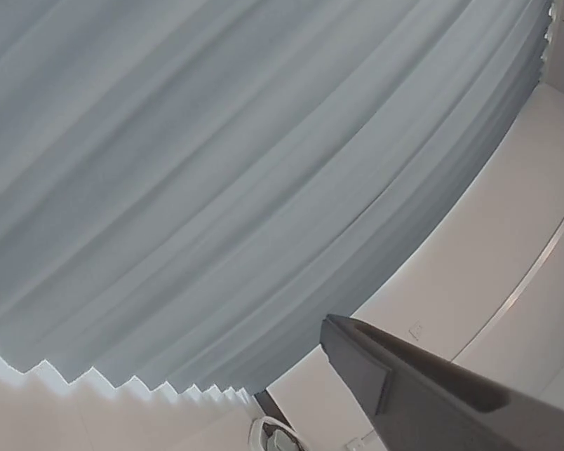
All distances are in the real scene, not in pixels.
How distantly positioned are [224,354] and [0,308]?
93.0cm

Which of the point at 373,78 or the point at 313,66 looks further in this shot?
the point at 373,78

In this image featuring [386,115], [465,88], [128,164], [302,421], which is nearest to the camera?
[128,164]

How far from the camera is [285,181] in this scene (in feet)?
2.914

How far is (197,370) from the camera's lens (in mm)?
1388

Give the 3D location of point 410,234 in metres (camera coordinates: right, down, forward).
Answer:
(0.632, 0.056, 1.877)

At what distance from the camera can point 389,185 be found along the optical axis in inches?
51.43

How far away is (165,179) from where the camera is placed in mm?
658

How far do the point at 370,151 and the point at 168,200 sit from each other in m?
0.624

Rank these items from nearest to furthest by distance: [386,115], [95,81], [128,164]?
[95,81], [128,164], [386,115]

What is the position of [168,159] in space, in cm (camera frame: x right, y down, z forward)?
(-19.8, -11.6, 62.3)

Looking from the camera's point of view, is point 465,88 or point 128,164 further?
point 465,88

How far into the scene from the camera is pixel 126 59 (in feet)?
1.345

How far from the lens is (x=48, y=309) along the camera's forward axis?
694 millimetres

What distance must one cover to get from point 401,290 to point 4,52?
2234 mm

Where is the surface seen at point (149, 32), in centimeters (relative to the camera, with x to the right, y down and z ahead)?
(-16.1, -25.1, 40.8)

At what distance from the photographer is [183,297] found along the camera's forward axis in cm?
95.8

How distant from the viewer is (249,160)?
75.0 cm

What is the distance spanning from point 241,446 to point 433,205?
141.9 centimetres

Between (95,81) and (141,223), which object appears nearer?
(95,81)

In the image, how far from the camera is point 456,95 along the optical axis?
1.258 meters

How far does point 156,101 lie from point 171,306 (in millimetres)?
587

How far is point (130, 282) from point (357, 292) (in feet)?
4.504
